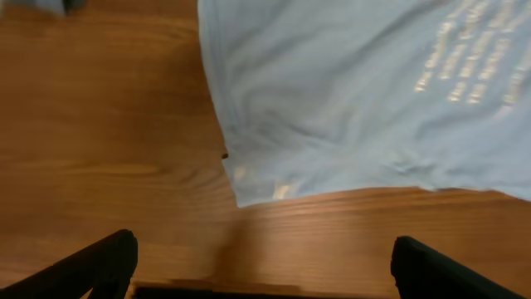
Q: How far are the fingers' ends from the light blue T-shirt at pixel column 369, row 90?
A. 0.12 meters
B. 0.24 meters
A: B
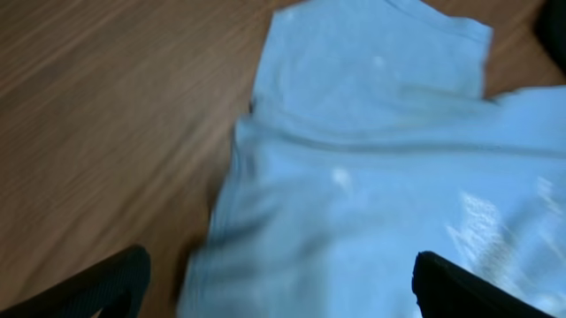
Q: How far are the fingers' ends from the light blue T-shirt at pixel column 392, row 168?
A. 0.05 meters
B. 0.03 meters
C. 0.18 meters
D. 0.10 meters
A: C
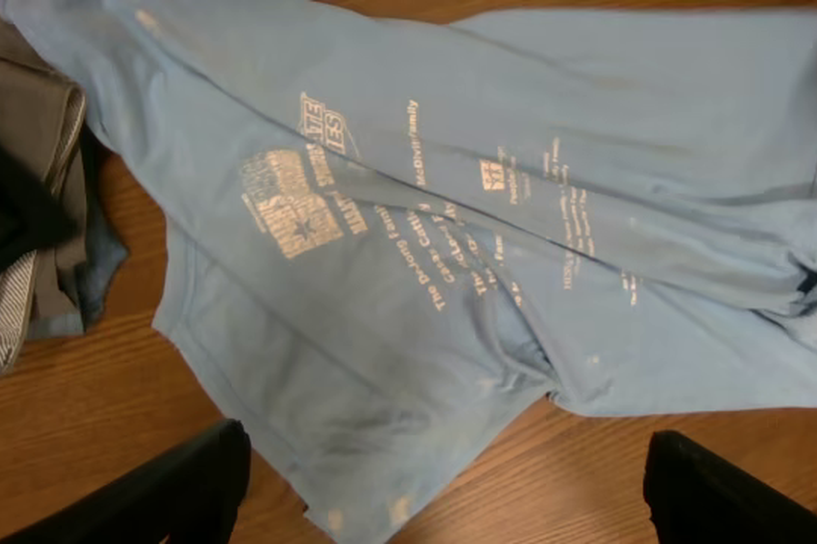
Q: How far are the fingers' ends from the light blue T-shirt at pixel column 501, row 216?
A. 0.69 meters
B. 0.34 meters
A: B
